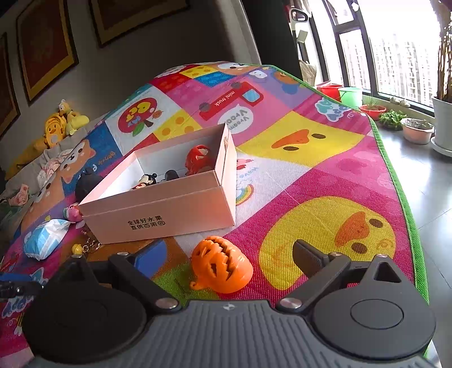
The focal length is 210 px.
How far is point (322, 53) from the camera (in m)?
2.69
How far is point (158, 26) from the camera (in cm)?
101.6
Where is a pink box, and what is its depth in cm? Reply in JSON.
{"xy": [175, 209], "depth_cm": 21.4}
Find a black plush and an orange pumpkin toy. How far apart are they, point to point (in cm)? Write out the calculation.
Black plush: at (86, 185), depth ≈ 35.1 cm
Orange pumpkin toy: at (222, 266), depth ≈ 15.2 cm
Gap across the image ≈ 28.6 cm
Depth gap = 35.1 − 15.2 = 19.9 cm
Straight-line distance = √(gap across the image² + depth gap²) = √(28.6² + 19.9²) = 34.8 cm
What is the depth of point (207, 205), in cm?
20.9
